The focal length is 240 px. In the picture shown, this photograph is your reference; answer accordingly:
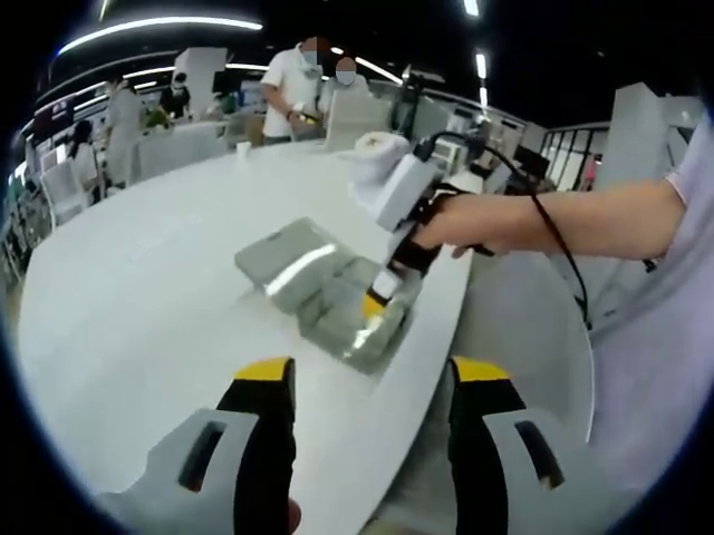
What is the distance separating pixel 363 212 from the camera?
0.644 m

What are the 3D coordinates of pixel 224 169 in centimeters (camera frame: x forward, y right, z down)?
(79.3, -57.9, -36.7)

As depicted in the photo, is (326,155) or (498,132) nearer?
(326,155)

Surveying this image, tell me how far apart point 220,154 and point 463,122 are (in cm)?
534.8

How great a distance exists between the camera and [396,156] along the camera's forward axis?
18.2 centimetres

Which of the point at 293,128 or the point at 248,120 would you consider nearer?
the point at 293,128

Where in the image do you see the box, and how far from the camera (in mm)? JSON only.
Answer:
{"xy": [340, 303], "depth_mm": 304}

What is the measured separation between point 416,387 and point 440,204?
0.221 m

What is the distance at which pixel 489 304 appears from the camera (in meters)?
0.372

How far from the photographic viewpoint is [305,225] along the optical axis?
0.399 m

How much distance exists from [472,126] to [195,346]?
595.7cm

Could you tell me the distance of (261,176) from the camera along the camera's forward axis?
0.764m

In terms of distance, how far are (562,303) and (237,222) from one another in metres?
0.634

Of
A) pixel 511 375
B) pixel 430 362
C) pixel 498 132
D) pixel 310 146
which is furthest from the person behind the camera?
pixel 498 132

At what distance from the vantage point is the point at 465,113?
446.8cm

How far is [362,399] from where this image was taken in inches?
9.53

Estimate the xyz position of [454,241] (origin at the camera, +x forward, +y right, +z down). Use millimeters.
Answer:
(195, 76, -16)

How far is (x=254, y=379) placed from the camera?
81mm
